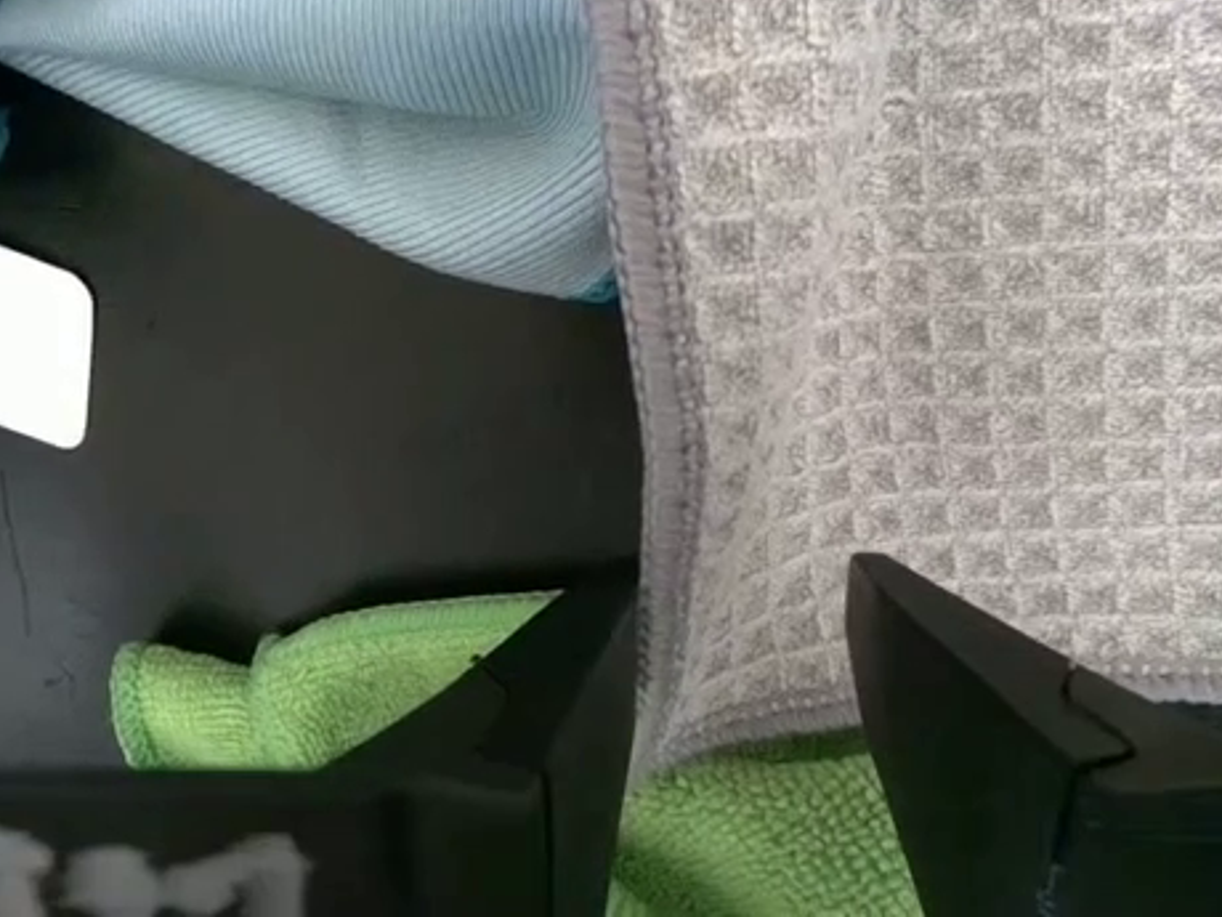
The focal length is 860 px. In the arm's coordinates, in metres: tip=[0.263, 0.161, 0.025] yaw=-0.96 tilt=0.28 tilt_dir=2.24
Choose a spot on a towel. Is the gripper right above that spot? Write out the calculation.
Towel: pixel (755, 835)
Going straight down, the gripper lands at: (739, 586)
Offset right in the image ≈ 0.004 m
Offset up in the image ≈ -0.036 m
Image right, in the arm's axes = (cos(yaw), sin(yaw)) = (cos(-0.96), sin(-0.96)) = (0.574, -0.819)
Image up, in the arm's axes = (-sin(yaw), cos(yaw)) = (0.819, 0.574)
Move = offset right × image right + offset up × image up = 0.004 × (0.574, -0.819) + (-0.036) × (0.819, 0.574) = (-0.027, -0.024) m
Target = tip + move = (0.263, 0.161) + (-0.027, -0.024) = (0.236, 0.137) m
Distance to move = √((-0.027)² + (-0.024)²) = 0.036 m
Lined up (within 0.02 m)? 0.036 ≥ 0.02, so no
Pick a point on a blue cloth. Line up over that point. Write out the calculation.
Blue cloth: pixel (373, 81)
Going straight down, the gripper lands at: (739, 586)
Offset right in the image ≈ -0.048 m
Offset up in the image ≈ 0.060 m
Image right, in the arm's axes = (cos(yaw), sin(yaw)) = (cos(-0.96), sin(-0.96)) = (0.574, -0.819)
Image up, in the arm's axes = (-sin(yaw), cos(yaw)) = (0.819, 0.574)
Move = offset right × image right + offset up × image up = -0.048 × (0.574, -0.819) + 0.060 × (0.819, 0.574) = (0.022, 0.074) m
Target = tip + move = (0.263, 0.161) + (0.022, 0.074) = (0.285, 0.235) m
Distance to move = √(0.022² + 0.074²) = 0.077 m
Lined up before the move (within 0.02 m)? 0.077 ≥ 0.02, so no
